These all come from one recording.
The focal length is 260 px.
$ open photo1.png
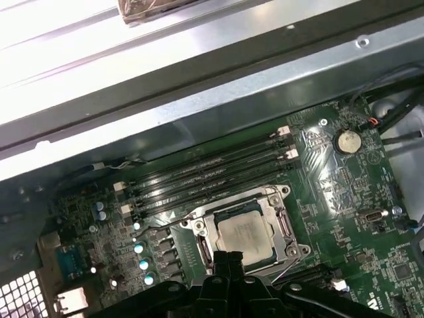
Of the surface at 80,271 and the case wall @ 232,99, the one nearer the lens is the case wall @ 232,99.
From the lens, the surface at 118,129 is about 9.0 cm away.
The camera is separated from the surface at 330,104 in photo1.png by 23.5 cm.
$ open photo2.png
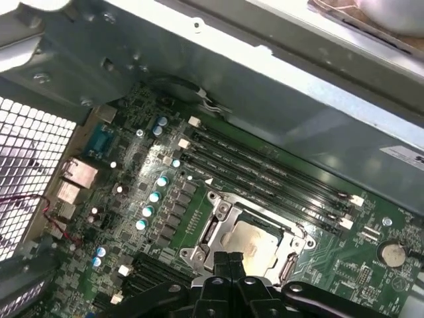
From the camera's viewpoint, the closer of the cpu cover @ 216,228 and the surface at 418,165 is the surface at 418,165.
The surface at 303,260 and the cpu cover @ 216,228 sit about 8.1 cm from each other.
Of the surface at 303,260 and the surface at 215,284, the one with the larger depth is the surface at 303,260.
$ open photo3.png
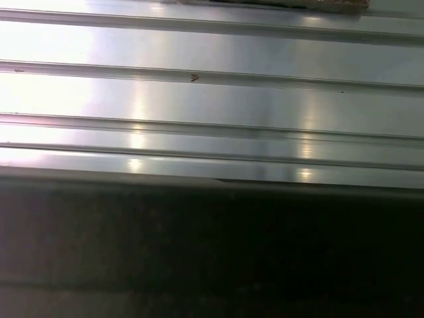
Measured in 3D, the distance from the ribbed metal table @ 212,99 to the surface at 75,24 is 12.2 cm.
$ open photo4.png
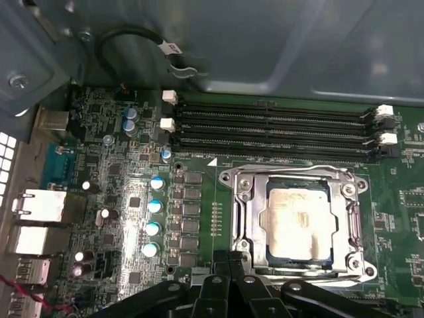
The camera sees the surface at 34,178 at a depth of 15.3 cm.
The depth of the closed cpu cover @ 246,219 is 16.6 cm.
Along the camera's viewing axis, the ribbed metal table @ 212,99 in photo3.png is 20.3 cm out.
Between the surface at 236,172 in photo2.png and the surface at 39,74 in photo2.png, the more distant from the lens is the surface at 236,172 in photo2.png.
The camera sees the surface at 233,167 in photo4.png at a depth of 18.0 cm.
